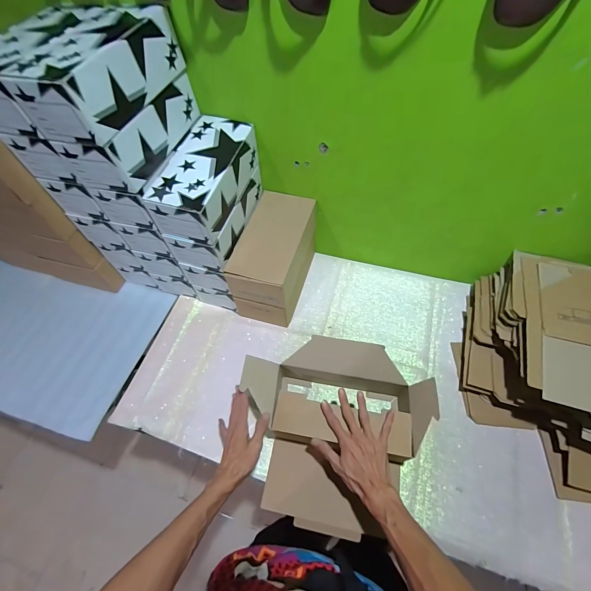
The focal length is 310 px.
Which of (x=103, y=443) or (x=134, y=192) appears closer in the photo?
(x=134, y=192)

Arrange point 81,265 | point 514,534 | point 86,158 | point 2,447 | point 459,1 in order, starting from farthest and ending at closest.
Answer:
point 2,447, point 81,265, point 514,534, point 86,158, point 459,1

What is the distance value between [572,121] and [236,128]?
1.921 feet

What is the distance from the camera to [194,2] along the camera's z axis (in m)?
0.530

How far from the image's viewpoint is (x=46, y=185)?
24.63 inches

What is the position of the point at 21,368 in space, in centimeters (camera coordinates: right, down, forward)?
(-73.6, 19.8, 80.9)

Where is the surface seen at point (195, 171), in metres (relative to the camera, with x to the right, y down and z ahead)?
(-0.195, -0.240, 0.608)

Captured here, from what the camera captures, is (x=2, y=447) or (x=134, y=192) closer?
(x=134, y=192)

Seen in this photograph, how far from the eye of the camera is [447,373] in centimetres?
75.3

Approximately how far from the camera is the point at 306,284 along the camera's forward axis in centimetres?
90.7

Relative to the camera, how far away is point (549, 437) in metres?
0.656

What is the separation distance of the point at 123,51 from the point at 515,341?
2.871ft

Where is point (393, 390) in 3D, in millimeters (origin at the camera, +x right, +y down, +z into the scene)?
(214, 210, 687)

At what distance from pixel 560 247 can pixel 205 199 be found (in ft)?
2.469

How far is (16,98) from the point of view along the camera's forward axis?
458 millimetres

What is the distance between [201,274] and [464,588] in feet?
2.245

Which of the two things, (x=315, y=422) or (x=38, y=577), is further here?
(x=38, y=577)

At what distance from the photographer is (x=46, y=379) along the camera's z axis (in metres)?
0.796

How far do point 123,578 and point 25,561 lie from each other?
147.7cm

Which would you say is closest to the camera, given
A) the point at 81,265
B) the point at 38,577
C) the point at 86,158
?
the point at 86,158

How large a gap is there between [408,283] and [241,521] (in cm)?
111.6

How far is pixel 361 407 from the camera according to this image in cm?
61.0

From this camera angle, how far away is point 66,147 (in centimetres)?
51.7
